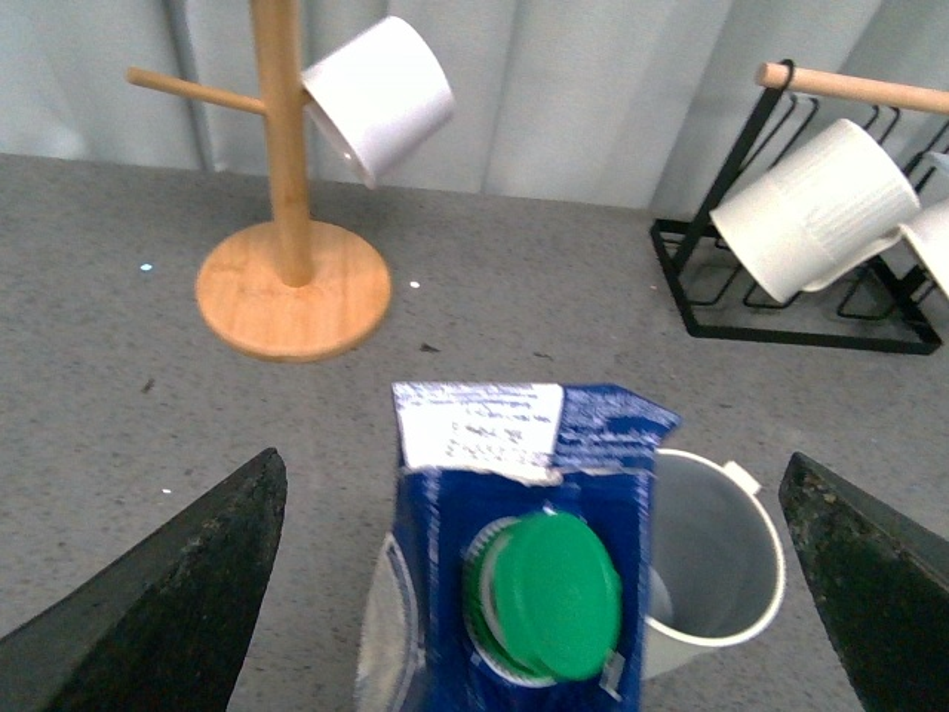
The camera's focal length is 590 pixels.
Out of the small white cup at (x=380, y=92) and the green cap at (x=555, y=614), which is the smaller object in actual size?
Answer: green cap
As the camera sees it, how much left or right, up or down, and forward or back does the small white cup at (x=380, y=92) need to travel to get to the wooden mug tree at (x=294, y=288)? Give it in cm. Positive means right and down and forward.
Answer: -7.3, 9.1, 9.3
Does the green cap at (x=555, y=614) need to move down or up in the image so that it reaches the small white cup?
Answer: up
